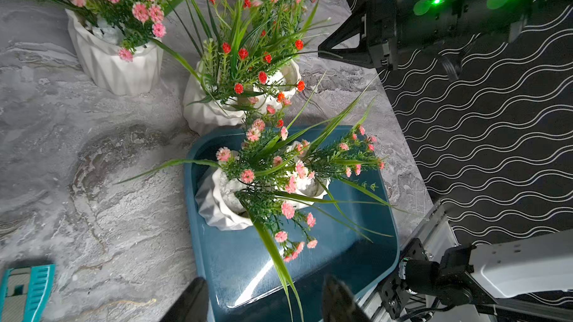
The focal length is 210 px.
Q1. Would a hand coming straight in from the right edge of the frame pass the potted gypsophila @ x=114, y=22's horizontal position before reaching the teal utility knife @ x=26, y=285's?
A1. yes

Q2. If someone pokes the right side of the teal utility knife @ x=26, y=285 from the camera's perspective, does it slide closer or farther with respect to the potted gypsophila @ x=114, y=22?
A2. farther

